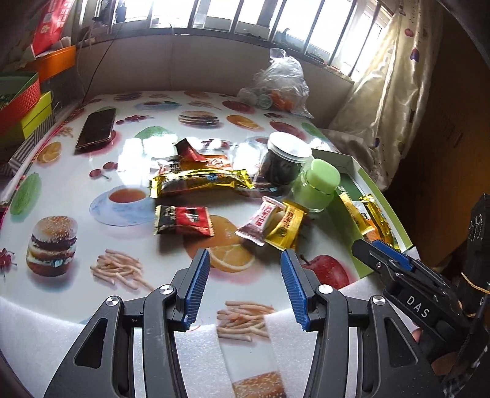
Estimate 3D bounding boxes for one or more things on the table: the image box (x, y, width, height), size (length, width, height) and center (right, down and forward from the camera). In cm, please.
red black snack packet: [154, 205, 60, 31], [6.3, 3.4, 1.9], [-6.7, 2.3, 19.8] cm
long gold snack packet: [150, 169, 104, 29], [13.2, 2.9, 2.4], [-5.5, -2.1, 23.9] cm

